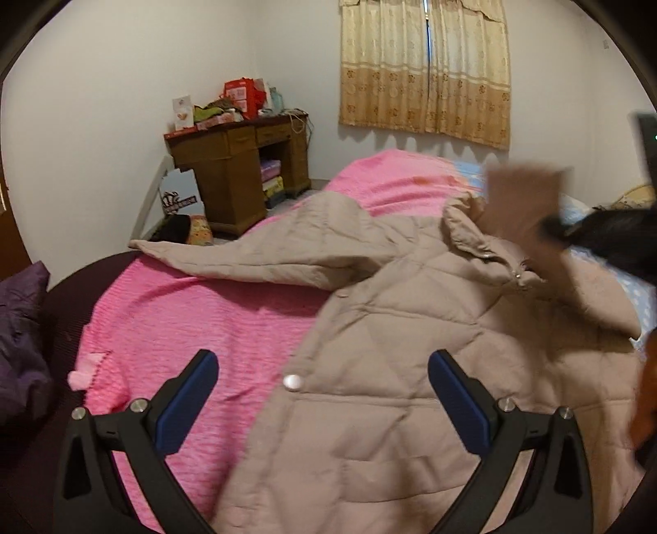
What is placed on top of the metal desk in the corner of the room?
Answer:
The desk is wooden rather than metal, and it holds a red bag among other items.
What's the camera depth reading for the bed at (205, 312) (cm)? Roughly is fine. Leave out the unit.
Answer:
23
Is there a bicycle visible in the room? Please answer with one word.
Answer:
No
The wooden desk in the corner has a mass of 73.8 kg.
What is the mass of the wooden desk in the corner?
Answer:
The wooden desk has a mass of 73.8 kg.
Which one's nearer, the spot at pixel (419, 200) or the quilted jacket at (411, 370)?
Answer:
quilted jacket at (411, 370)
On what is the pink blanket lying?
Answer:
On the bed
